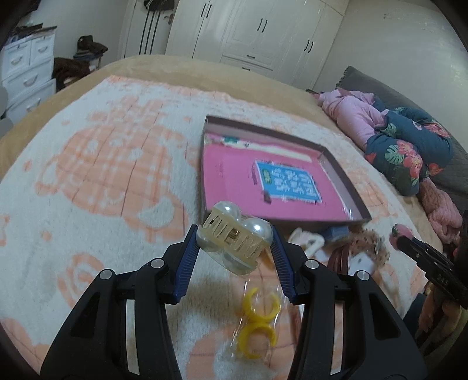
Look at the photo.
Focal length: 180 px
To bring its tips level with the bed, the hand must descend 0.060 m.
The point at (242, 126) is 0.025 m above the bed.
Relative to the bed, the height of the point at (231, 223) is 0.087 m.
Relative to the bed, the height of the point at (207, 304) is 0.000 m.
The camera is 0.171 m above the bed.
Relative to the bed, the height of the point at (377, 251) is 0.029 m.
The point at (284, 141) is 0.017 m above the bed.
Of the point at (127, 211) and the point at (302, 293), the point at (127, 211) is lower.
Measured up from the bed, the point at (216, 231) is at 0.082 m.
